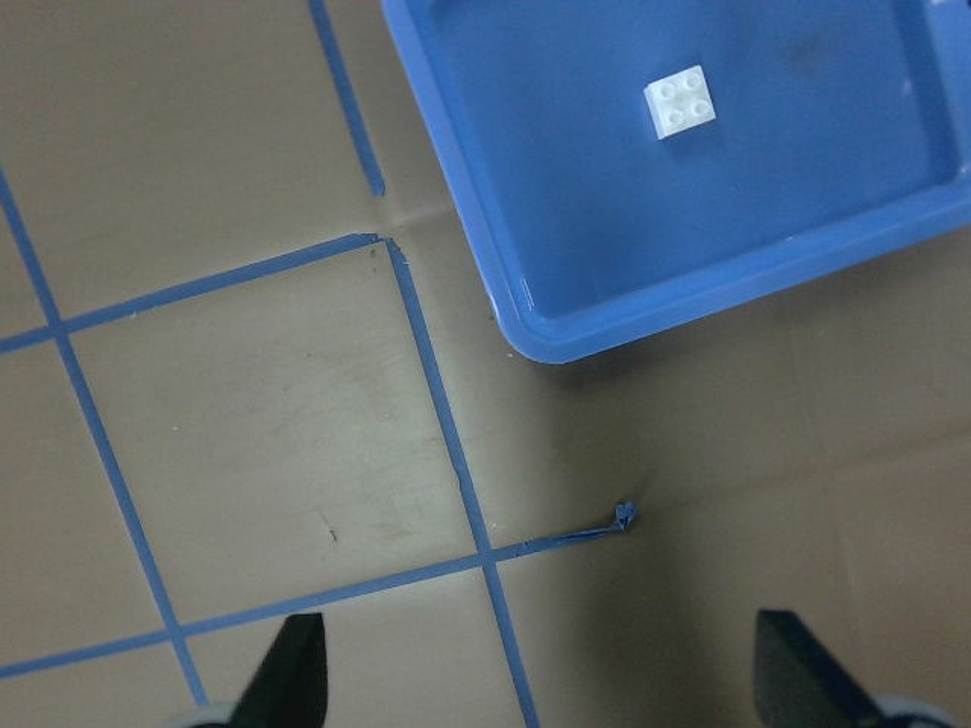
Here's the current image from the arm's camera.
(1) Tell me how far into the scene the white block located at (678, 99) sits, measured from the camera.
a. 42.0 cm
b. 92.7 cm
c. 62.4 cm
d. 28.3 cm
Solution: a.
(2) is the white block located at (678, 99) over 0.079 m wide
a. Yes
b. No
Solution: b.
